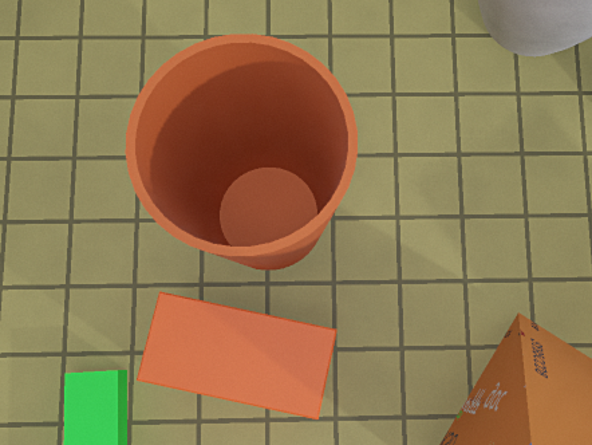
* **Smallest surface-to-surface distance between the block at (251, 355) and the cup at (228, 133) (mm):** 17 millimetres
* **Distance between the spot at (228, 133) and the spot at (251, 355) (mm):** 89 millimetres
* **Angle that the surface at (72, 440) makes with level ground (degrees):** 0°
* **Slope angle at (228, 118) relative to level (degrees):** 84°
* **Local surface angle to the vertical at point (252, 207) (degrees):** 90°
